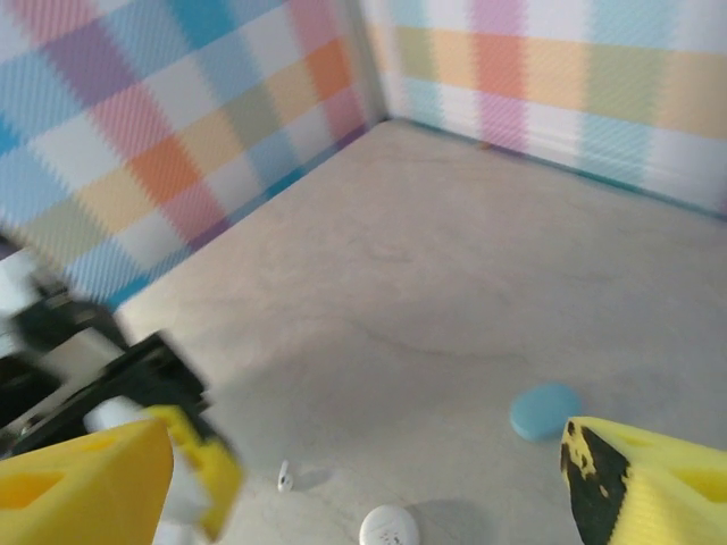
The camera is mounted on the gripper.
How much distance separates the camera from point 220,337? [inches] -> I'd say 23.4 inches.
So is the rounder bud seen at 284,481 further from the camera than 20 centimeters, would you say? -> yes
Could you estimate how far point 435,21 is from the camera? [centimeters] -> Roughly 67.6 centimeters from the viewpoint.
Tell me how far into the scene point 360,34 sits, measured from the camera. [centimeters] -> Depth: 80.9 centimeters.
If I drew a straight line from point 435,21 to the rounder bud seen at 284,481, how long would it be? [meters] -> That's roughly 0.665 meters.
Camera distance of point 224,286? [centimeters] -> It's roughly 66.6 centimeters from the lens.
